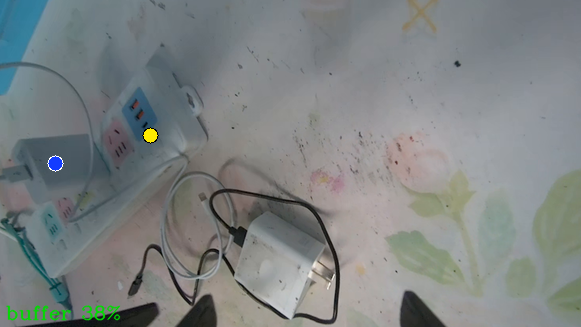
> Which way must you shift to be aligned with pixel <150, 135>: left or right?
left
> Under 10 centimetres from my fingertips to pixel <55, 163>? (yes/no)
no
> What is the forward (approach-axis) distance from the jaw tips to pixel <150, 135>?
15.2 centimetres
